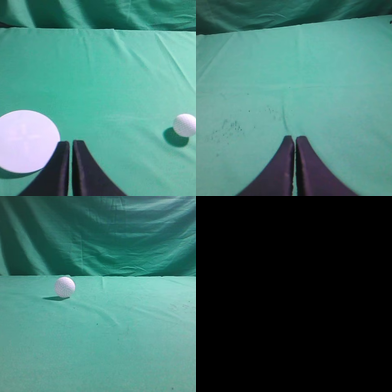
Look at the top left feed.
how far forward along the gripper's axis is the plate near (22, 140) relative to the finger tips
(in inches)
Estimated 8.3 inches.
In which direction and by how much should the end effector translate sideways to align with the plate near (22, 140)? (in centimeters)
Just about 7.8 centimeters left.
